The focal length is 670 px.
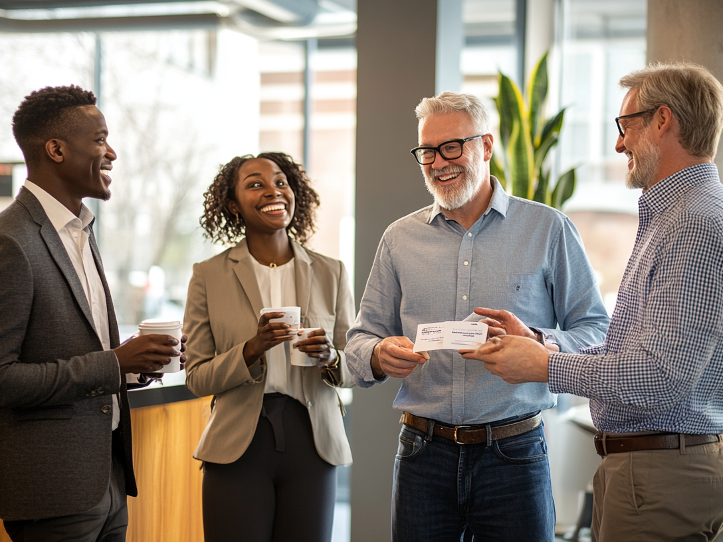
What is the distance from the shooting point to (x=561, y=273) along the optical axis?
1.97 m

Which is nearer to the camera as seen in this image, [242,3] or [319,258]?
[319,258]

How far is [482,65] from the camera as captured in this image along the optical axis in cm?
650

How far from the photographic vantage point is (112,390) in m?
1.68

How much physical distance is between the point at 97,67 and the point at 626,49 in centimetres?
549

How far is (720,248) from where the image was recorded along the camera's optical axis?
4.59 feet

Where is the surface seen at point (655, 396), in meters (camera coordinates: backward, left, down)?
(-1.39, -0.61, 0.26)

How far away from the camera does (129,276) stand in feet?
27.5

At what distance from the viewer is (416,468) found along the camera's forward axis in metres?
1.90

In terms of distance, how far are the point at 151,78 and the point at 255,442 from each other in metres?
7.15

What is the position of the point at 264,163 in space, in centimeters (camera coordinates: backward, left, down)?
(-253, 37, -41)

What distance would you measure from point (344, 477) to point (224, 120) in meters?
4.35

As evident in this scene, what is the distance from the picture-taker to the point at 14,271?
1.56 metres

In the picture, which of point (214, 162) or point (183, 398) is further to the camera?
point (214, 162)

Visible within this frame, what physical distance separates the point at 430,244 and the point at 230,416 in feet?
2.87

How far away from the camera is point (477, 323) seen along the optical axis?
1654 mm

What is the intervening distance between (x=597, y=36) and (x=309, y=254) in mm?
4298

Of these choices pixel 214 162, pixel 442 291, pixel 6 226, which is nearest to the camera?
pixel 6 226

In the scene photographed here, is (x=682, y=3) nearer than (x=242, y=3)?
Yes

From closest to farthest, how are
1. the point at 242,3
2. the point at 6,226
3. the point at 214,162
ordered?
the point at 6,226 < the point at 242,3 < the point at 214,162

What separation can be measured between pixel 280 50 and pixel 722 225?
6618 millimetres

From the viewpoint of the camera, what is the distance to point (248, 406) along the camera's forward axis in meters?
2.22

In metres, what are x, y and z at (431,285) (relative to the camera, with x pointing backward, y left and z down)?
(-2.00, -0.21, 0.04)
